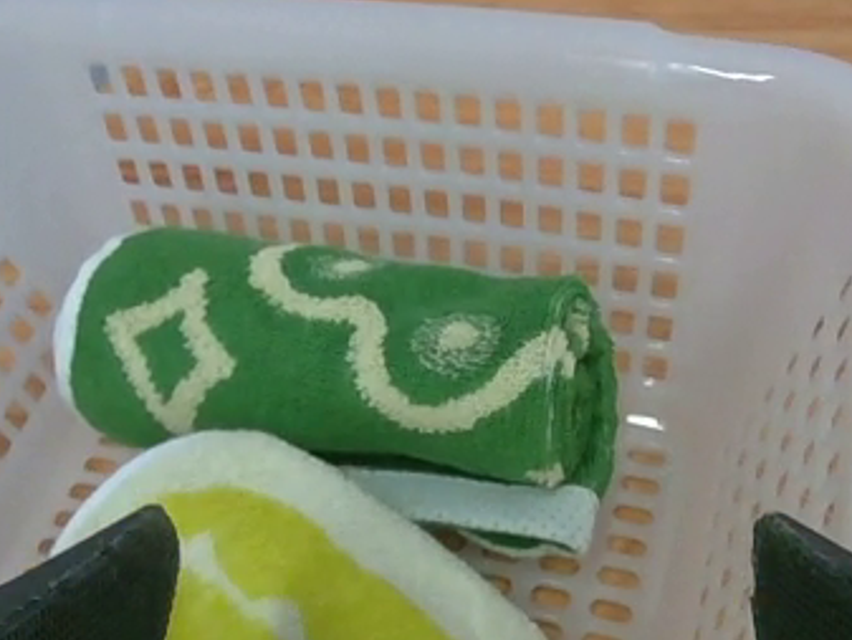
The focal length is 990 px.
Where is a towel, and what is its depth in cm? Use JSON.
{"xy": [458, 388], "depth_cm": 22.2}
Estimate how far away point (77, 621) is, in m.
0.11
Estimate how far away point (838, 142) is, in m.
0.20
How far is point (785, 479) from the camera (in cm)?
19.7
